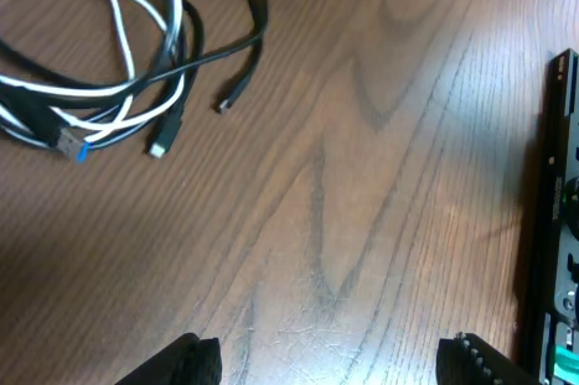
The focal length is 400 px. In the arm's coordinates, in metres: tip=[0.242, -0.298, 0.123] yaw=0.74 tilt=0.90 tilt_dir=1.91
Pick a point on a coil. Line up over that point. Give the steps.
Coil: pixel (118, 109)
Going straight down, the gripper lands at: (213, 357)
Offset right in the image ≈ -0.067 m
Offset up in the image ≈ 0.124 m
Image right, in the arm's axes = (cos(yaw), sin(yaw)) = (cos(0.74), sin(0.74)) = (0.738, 0.674)
Image up, in the arm's axes = (-sin(yaw), cos(yaw)) = (-0.674, 0.738)
Move = offset right * image right + offset up * image up = -0.067 * (0.738, 0.674) + 0.124 * (-0.674, 0.738) = (-0.133, 0.046) m
Goal = tip + move = (0.242, -0.298) + (-0.133, 0.046) = (0.109, -0.252) m
Distance to move = sqrt((-0.133)^2 + 0.046^2) = 0.141 m
Lined up before the move (within 0.02 m)? 0.141 >= 0.02, so no
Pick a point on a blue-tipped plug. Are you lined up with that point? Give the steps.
Blue-tipped plug: pixel (70, 147)
Going straight down, the gripper lands at: (213, 357)
Offset right in the image ≈ -0.083 m
Offset up in the image ≈ 0.096 m
Image right, in the arm's axes = (cos(yaw), sin(yaw)) = (cos(0.74), sin(0.74)) = (0.738, 0.674)
Image up, in the arm's axes = (-sin(yaw), cos(yaw)) = (-0.674, 0.738)
Move = offset right * image right + offset up * image up = -0.083 * (0.738, 0.674) + 0.096 * (-0.674, 0.738) = (-0.126, 0.015) m
Goal = tip + move = (0.242, -0.298) + (-0.126, 0.015) = (0.116, -0.283) m
Distance to move = sqrt((-0.126)^2 + 0.015^2) = 0.127 m
Lined up (within 0.02 m)? 0.127 >= 0.02, so no
